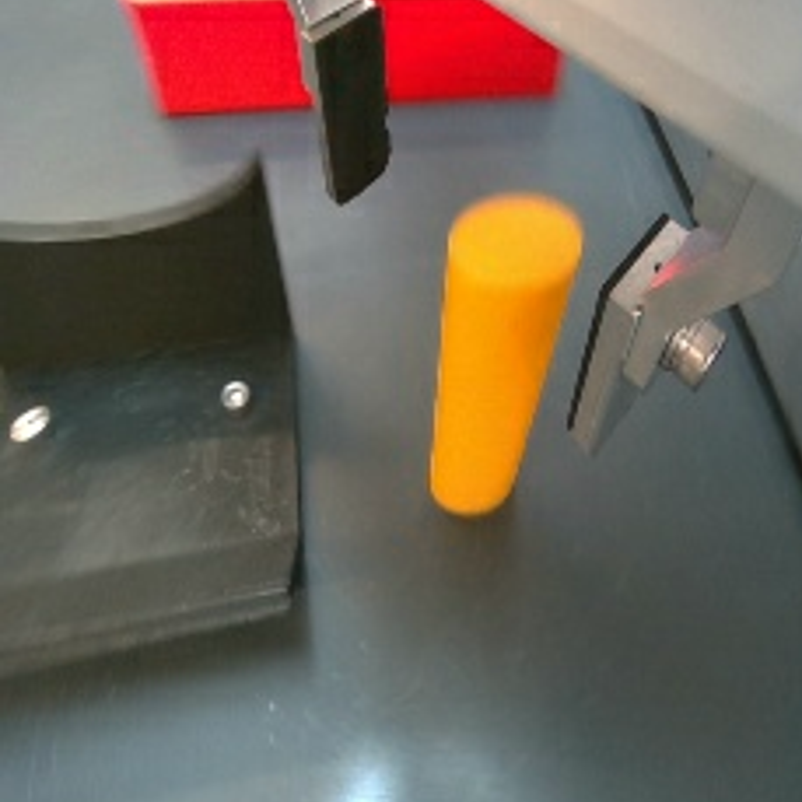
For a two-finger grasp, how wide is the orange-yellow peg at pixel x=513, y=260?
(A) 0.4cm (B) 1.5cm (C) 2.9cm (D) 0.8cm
C
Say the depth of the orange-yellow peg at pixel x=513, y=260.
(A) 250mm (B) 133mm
B
